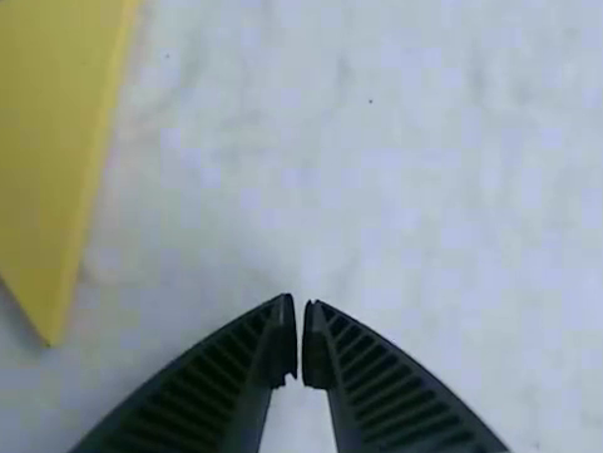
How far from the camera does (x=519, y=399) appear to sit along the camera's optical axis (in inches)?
5.68

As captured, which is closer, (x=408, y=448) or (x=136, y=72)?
(x=408, y=448)

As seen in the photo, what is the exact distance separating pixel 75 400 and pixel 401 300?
0.080 meters

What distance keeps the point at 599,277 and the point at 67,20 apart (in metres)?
0.147

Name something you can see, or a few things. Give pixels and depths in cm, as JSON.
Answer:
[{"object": "yellow triangle", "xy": [31, 141], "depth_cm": 12.6}]

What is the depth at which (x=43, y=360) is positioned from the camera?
5.15 inches

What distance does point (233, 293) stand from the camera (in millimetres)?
137

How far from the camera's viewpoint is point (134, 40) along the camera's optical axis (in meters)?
0.140

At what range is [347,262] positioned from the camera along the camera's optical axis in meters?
0.141

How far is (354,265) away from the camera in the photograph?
141 mm

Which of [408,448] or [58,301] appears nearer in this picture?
[408,448]

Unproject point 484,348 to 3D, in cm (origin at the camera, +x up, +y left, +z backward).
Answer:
(-3.2, -4.7, -14.4)

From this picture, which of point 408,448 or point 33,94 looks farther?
point 33,94

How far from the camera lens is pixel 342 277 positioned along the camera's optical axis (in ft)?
0.462

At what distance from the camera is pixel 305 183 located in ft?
0.465

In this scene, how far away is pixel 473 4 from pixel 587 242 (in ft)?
0.234

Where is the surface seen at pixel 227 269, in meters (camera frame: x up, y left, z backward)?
(-0.010, 0.018, -0.138)

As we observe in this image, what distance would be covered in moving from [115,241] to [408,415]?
80 mm
